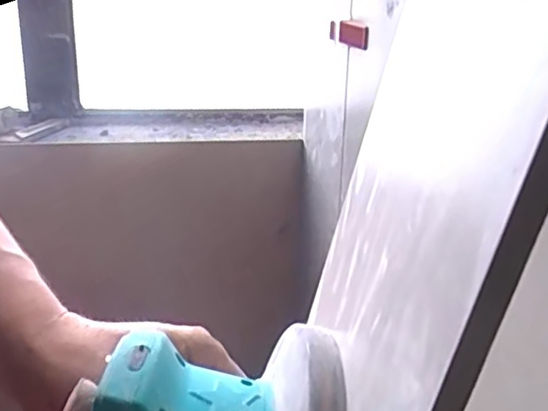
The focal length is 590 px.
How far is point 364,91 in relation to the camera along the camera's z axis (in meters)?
0.509

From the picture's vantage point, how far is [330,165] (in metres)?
0.623

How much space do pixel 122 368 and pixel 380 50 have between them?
0.342 meters

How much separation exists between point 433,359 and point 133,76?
1.769 metres

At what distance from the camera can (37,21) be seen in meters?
0.817

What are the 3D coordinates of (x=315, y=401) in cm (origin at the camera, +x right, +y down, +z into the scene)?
(1.5, 6.8, 20.6)

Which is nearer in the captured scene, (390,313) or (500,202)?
(500,202)

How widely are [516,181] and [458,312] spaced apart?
33mm

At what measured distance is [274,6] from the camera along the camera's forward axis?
64.45 inches

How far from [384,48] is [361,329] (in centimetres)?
30.2

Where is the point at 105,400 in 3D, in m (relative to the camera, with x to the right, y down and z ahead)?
(-0.060, 0.069, 0.209)

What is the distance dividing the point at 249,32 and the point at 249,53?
6.3 cm

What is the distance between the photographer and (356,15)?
0.523 meters

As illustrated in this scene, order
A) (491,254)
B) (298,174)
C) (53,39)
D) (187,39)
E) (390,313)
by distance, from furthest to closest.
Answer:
1. (187,39)
2. (53,39)
3. (298,174)
4. (390,313)
5. (491,254)

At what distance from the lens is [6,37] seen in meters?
0.815

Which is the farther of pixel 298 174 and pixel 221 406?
pixel 298 174

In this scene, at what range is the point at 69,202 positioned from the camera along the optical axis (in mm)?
736

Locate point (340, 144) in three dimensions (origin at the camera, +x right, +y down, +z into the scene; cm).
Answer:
(6.6, -6.1, 58.2)

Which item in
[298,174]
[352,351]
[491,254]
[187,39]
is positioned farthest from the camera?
[187,39]

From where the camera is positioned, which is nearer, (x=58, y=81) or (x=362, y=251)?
(x=362, y=251)

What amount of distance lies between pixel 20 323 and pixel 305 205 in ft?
1.606

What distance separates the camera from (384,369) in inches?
7.03

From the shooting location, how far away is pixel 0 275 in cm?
30.1
